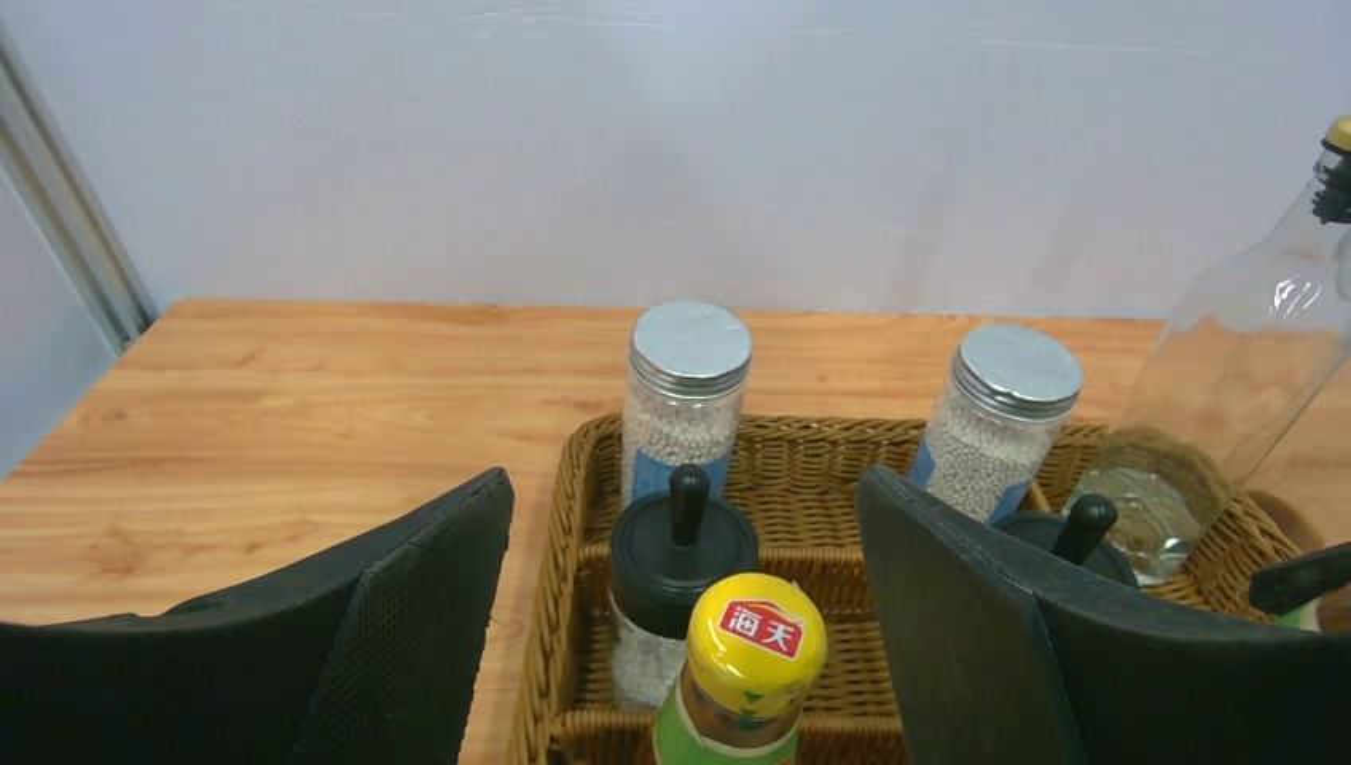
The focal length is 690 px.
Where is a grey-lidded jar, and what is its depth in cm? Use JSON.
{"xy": [1015, 373], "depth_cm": 31.7}
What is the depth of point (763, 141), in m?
0.53
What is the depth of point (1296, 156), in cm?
56.1
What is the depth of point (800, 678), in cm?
15.5
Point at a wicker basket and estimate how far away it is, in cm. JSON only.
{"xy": [800, 461], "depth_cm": 43.7}
